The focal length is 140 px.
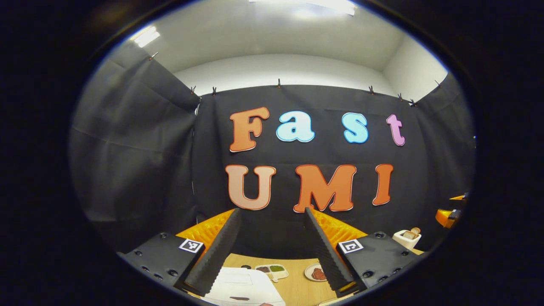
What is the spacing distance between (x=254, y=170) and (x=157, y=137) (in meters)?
0.64

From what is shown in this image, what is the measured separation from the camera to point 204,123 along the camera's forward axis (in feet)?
3.14

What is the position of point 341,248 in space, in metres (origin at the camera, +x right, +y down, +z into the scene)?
(0.050, 0.076, 0.066)

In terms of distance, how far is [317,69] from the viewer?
3.072ft

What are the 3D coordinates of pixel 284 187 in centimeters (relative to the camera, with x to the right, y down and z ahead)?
(7.1, 19.7, 71.9)

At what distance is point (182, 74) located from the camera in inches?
50.38

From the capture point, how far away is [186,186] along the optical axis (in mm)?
807

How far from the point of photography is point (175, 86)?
26.19 inches

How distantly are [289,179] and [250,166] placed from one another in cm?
25.1

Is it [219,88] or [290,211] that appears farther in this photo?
[219,88]

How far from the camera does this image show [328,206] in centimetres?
65.2

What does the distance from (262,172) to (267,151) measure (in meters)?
0.15

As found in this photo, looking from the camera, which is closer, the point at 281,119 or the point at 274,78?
the point at 281,119

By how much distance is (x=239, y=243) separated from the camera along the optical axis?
2.362ft

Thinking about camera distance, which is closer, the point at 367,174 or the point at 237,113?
the point at 367,174

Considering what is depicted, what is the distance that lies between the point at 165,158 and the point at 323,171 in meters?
0.91

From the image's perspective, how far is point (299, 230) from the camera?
0.66 metres
